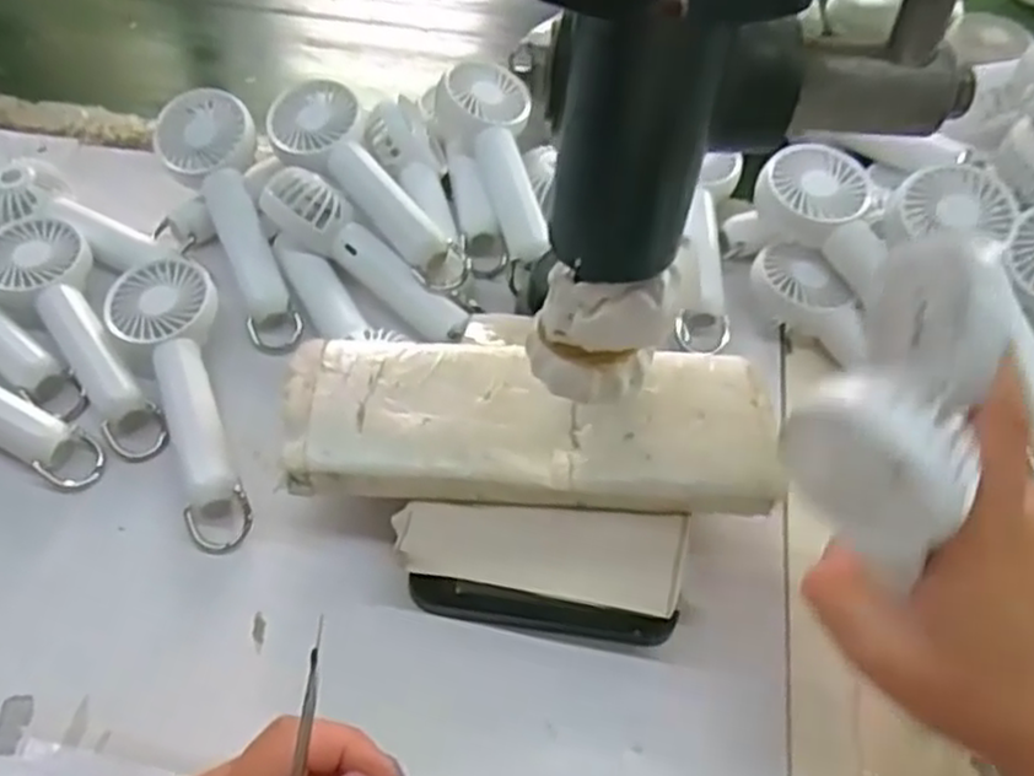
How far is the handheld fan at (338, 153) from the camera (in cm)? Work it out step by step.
Edge pixels: (303, 81), (445, 292)
Actual size ~ 14.6 cm
Size in the image = sqrt((445 - 303)**2 + (292 - 81)**2) = 254 px
Focal length ~ 870 px
Distance from the camera = focal length * actual size / size in the image = 870 * 14.6 / 254 = 50.0 cm
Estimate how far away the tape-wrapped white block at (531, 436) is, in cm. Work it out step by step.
Edge pixels: (283, 414), (776, 436)
Actual size ~ 22.0 cm
Size in the image = sqrt((776 - 283)**2 + (436 - 414)**2) = 493 px
Distance from the camera = focal length * actual size / size in the image = 870 * 22.0 / 493 = 38.8 cm
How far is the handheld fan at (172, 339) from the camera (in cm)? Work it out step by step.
Edge pixels: (134, 265), (244, 540)
Actual size ~ 15.0 cm
Size in the image = sqrt((244 - 134)**2 + (540 - 265)**2) = 296 px
Distance from the camera = focal length * actual size / size in the image = 870 * 15.0 / 296 = 44.1 cm
